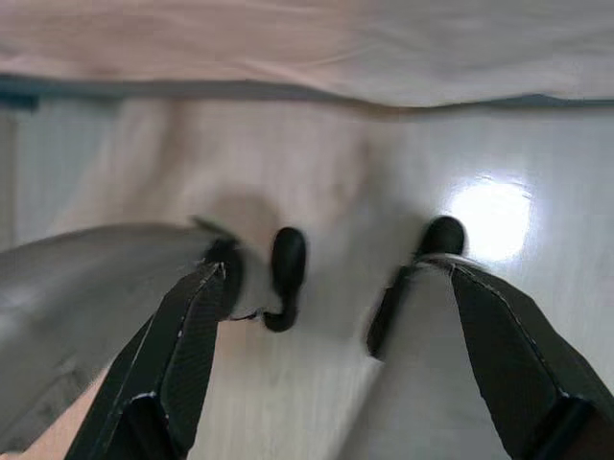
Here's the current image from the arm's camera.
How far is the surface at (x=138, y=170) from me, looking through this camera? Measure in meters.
Roughly 0.818m

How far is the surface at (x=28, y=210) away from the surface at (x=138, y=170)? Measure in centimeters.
Roughly 36.0cm

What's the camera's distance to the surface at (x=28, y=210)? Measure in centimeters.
Roughly 94.5cm

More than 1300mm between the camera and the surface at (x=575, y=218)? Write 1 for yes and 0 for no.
0

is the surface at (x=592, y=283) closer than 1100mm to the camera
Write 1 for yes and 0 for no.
1

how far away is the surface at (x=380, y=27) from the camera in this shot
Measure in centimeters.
Roughly 27.3cm

